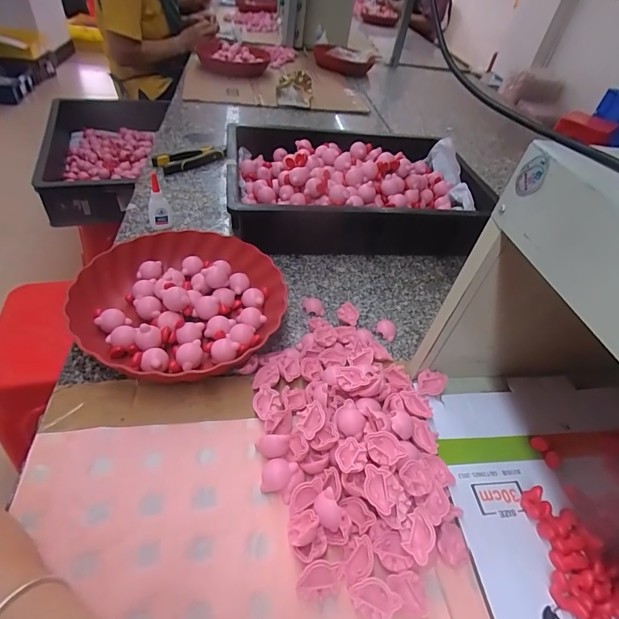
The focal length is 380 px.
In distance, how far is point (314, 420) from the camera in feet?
1.218

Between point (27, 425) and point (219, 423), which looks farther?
point (27, 425)

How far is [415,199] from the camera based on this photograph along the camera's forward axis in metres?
0.646

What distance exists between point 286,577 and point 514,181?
1.142 feet

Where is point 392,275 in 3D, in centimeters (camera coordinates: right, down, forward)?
(13.0, -5.3, 59.7)

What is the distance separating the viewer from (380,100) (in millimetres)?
1274

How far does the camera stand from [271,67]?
1.219m

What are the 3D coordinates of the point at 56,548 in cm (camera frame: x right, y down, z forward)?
(-19.4, 18.4, 29.3)

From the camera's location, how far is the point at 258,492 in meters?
0.341

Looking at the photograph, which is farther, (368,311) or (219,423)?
(368,311)

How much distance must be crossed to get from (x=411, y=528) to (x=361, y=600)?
0.211ft

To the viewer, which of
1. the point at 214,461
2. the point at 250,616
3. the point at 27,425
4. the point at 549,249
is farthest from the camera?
the point at 27,425

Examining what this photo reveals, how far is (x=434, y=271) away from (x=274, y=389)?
35.1 cm

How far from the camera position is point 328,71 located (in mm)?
1304

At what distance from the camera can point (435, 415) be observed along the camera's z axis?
15.27 inches

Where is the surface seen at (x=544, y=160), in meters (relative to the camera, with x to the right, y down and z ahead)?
(0.156, -0.099, 0.253)

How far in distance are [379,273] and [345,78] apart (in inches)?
41.09

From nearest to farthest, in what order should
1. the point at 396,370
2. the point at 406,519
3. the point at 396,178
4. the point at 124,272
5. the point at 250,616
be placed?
1. the point at 250,616
2. the point at 406,519
3. the point at 396,370
4. the point at 124,272
5. the point at 396,178

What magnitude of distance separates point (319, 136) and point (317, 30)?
88.7 cm

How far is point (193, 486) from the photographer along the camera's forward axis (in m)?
0.339

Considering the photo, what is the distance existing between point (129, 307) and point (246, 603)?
0.343m

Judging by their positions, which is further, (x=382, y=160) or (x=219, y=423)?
(x=382, y=160)

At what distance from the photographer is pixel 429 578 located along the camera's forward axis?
0.311m
